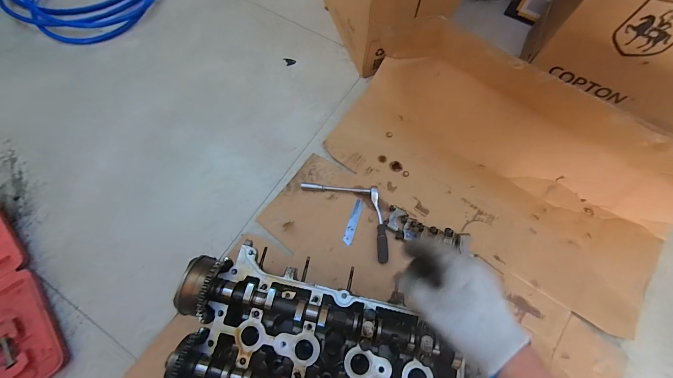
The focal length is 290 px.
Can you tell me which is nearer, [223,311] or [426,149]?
[223,311]

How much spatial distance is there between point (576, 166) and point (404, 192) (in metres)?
0.352

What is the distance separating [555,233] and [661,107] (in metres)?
0.331

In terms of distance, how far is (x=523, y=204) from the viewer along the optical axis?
60.7cm

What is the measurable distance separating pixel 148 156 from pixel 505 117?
0.740 m

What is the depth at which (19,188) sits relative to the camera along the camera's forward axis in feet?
1.993

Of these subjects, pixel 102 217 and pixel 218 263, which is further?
pixel 102 217

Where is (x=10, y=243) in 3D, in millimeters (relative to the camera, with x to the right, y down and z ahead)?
(-607, 102, 548)

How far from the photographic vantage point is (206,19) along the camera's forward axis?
859 mm

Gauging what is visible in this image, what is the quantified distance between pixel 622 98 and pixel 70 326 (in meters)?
1.142

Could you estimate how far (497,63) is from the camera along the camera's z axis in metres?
0.450

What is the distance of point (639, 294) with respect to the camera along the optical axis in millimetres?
539

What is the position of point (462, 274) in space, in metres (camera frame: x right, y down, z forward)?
(0.129, 0.088, 0.301)

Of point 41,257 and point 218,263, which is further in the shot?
point 41,257

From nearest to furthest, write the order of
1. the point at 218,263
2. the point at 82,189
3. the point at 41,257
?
the point at 218,263 < the point at 41,257 < the point at 82,189

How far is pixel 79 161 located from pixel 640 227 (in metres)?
1.151

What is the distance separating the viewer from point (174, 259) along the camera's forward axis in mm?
561

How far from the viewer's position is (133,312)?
52.1cm

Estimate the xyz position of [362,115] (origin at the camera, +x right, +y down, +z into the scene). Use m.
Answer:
(0.061, -0.171, 0.689)

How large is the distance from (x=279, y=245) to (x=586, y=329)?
561 mm

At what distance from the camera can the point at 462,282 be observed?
297mm

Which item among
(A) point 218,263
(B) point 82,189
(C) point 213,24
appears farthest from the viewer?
(C) point 213,24

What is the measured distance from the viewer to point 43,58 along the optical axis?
78.5cm
